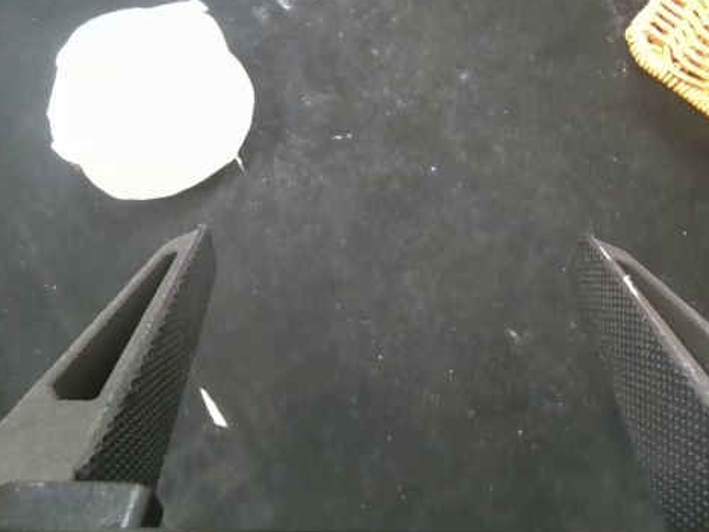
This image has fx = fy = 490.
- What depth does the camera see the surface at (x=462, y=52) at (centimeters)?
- Looks like 26.9 cm.
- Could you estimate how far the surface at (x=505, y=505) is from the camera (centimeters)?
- 19.4 cm, roughly.
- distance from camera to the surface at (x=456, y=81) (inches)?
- Maybe 10.4 in.
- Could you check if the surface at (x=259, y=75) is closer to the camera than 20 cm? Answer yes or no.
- No
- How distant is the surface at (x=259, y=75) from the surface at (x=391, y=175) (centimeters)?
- About 10.1 cm, straight-line.
